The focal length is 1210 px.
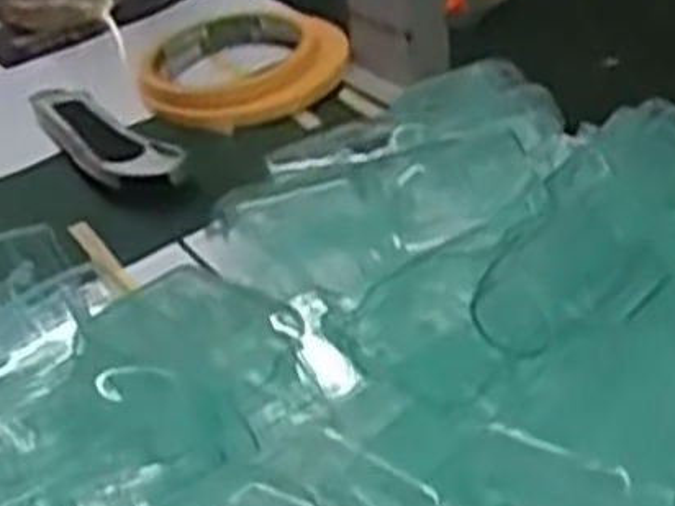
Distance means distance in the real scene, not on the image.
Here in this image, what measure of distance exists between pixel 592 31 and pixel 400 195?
37.8cm

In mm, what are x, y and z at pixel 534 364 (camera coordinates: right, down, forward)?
(56, 31, 344)

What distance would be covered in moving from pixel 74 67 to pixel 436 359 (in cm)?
41.7

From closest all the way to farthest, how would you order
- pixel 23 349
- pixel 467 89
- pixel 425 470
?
pixel 425 470, pixel 23 349, pixel 467 89

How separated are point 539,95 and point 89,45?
11.60 inches

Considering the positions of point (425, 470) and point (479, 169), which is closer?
point (425, 470)

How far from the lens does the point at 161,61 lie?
66.1 cm

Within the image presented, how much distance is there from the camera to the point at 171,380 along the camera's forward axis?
351 millimetres

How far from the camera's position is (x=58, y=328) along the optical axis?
15.44 inches

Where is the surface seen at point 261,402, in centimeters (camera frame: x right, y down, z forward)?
(-2.4, 4.6, 37.4)

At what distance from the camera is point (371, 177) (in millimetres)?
466

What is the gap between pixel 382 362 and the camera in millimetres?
353

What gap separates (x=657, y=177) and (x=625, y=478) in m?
0.125

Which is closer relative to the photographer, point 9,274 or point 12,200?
point 9,274

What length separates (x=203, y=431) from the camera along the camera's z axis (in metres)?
0.369

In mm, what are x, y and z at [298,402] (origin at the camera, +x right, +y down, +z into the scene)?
(-12, 47, 383)

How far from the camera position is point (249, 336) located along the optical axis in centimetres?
36.1

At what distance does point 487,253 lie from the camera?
40.4 cm

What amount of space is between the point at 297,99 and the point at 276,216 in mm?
161

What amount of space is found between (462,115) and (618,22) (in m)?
0.330

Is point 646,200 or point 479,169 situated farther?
point 479,169

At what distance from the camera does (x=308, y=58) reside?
627 mm

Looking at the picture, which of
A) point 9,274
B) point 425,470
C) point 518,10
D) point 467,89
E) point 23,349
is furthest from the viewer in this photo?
point 518,10
